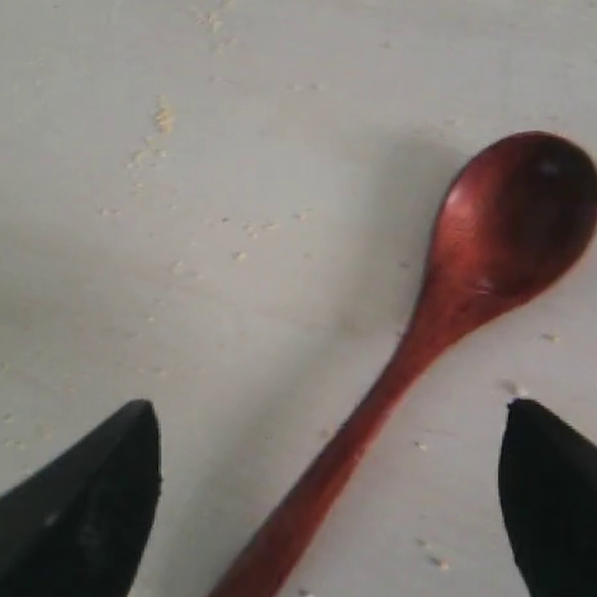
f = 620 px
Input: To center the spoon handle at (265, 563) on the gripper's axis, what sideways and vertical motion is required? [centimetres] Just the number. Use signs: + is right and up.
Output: (-1.8, -6.3)
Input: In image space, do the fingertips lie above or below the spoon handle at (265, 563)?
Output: above
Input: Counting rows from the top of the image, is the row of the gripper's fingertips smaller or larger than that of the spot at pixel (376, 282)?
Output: larger
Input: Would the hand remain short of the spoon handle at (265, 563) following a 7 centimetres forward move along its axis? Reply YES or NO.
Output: NO
